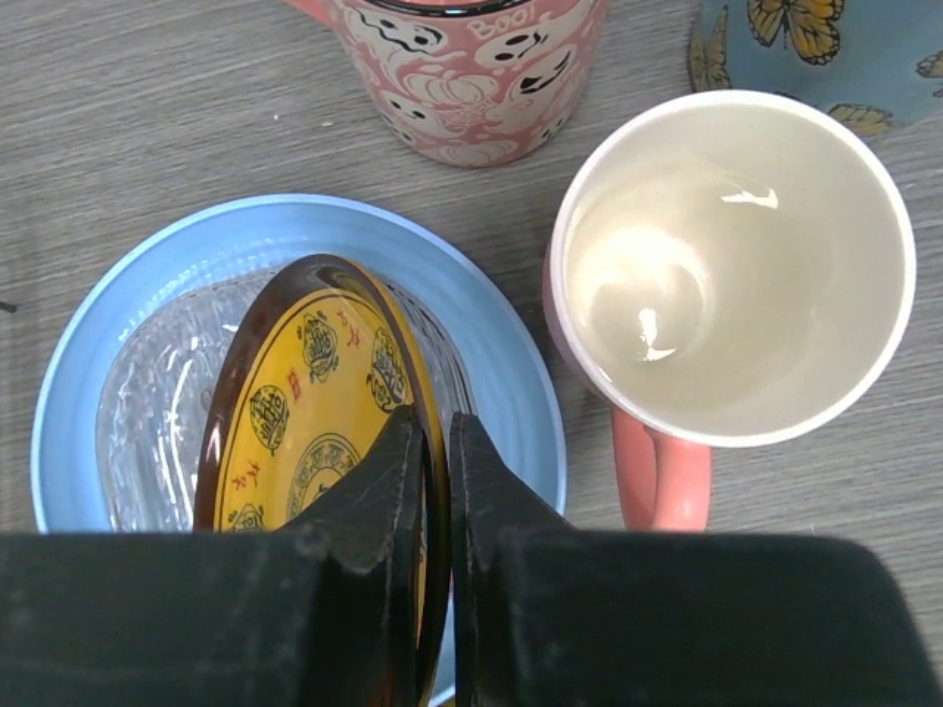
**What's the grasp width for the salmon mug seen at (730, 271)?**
8.2 centimeters

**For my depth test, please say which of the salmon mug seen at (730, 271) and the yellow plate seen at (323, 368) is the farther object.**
The salmon mug

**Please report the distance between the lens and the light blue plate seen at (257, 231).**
23.7 centimeters

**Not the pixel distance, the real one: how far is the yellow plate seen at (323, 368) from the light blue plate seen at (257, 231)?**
8.6 centimeters

